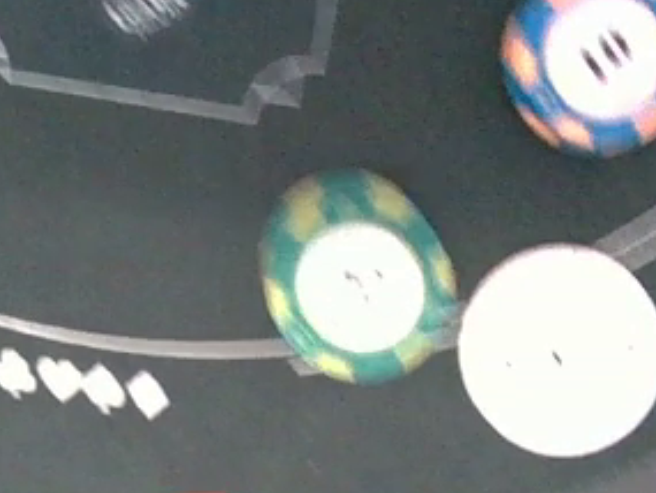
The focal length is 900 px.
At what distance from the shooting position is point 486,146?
0.222 metres

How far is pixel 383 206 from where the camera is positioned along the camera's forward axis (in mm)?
202

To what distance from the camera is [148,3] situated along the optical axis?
209mm

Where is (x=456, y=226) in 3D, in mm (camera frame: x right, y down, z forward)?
(29, -4, 221)

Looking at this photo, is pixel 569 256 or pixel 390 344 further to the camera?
pixel 569 256

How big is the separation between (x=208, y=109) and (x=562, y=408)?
0.358ft

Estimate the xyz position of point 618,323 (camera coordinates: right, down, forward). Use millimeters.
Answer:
(67, 19, 224)

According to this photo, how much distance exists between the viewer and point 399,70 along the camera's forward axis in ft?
0.717

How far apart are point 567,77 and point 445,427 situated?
8.5cm

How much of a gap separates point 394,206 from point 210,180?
0.043 metres

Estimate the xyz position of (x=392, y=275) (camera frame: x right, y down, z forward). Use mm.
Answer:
(13, 7, 201)

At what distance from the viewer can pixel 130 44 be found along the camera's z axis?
208 millimetres

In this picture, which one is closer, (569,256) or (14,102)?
(14,102)

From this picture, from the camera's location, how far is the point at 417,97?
0.720 ft

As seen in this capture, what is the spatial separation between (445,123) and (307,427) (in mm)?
79

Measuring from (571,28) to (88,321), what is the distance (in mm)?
128

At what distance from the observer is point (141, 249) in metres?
0.209

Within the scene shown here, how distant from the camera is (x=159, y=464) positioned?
0.211 meters

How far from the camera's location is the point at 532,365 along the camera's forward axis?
0.724ft

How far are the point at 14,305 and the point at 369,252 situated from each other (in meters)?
0.083
